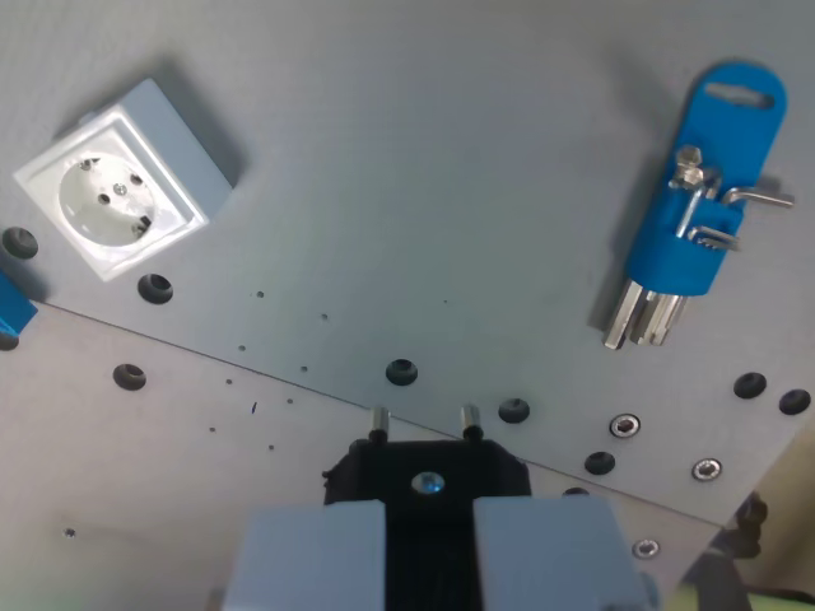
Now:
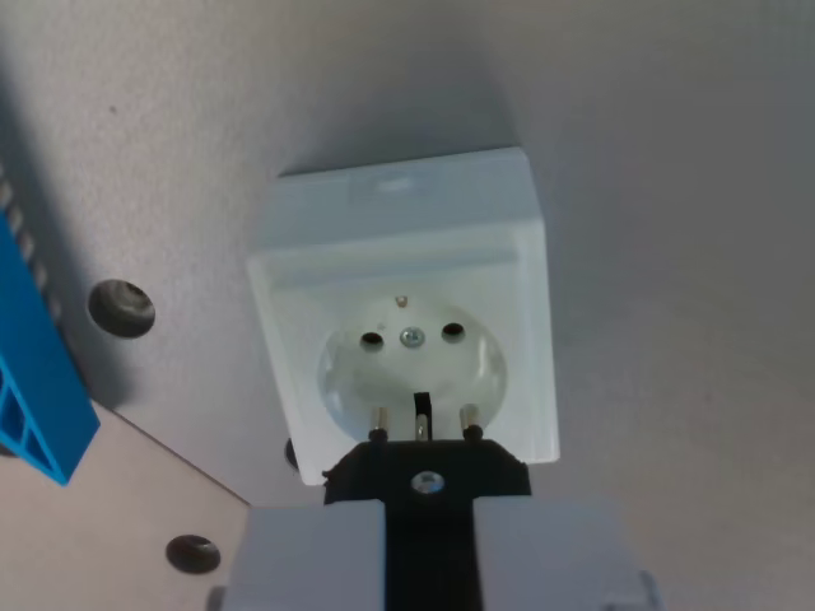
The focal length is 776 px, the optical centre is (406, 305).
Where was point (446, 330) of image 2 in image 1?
[132, 179]
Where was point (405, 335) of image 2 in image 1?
[117, 188]
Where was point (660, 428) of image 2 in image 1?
[322, 203]
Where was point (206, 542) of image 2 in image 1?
[132, 367]
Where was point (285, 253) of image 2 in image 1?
[25, 166]
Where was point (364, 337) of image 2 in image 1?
[101, 199]
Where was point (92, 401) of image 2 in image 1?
[30, 300]
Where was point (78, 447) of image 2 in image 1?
[22, 319]
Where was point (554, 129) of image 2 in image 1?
[160, 61]
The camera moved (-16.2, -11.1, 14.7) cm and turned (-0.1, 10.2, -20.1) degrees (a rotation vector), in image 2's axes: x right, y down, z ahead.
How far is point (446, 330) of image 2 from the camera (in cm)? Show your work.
In image 1: (132, 179)
Lens distortion: small
With the camera's turn undone = (132, 179) rotated by (0.1, -10.2, 20.1) degrees = (35, 49)
Disparity in x = 35 - 446 = -411 px
Pixels from centre = 35 - 406 = -371 px
Depth = (focal length * move right - pixels from centre * move ahead) / disparity = (776 * (-16.2) - (-371) * 14.7) / (-411) = (-12571.2 - (-5453.7)) / (-411) = -7117.5 / (-411) = 17.3 cm
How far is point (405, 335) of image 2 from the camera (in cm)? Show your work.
In image 1: (117, 188)
Lens distortion: small
With the camera's turn undone = (117, 188) rotated by (0.1, -10.2, 20.1) degrees = (15, 52)
Disparity in x = 15 - 405 = -390 px
Pixels from centre = 15 - 406 = -391 px
Depth = (focal length * move right - pixels from centre * move ahead) / disparity = (776 * (-16.2) - (-391) * 14.7) / (-390) = (-12571.2 - (-5747.7)) / (-390) = -6823.5 / (-390) = 17.5 cm
